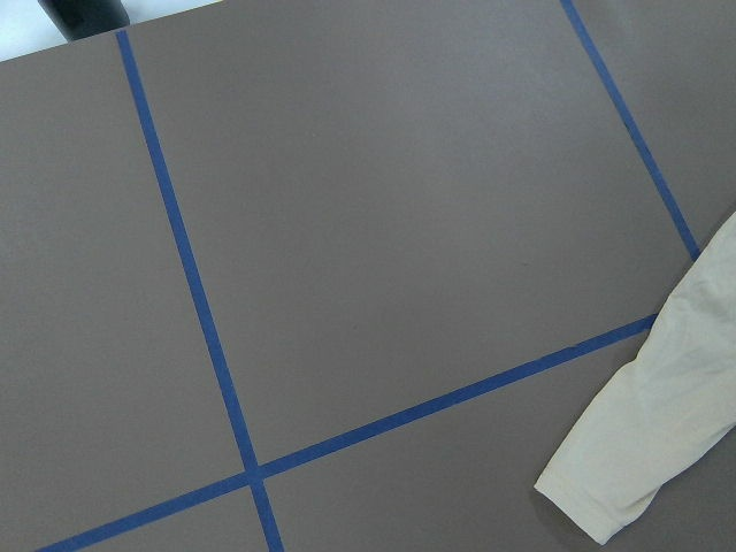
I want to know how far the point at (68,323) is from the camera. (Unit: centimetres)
41.1 cm
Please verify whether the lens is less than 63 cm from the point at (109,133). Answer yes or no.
yes
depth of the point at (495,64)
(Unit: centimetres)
48.5 cm
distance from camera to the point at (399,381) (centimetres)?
41.4 cm
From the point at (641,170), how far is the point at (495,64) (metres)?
0.160 m
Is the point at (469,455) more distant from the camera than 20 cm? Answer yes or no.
yes
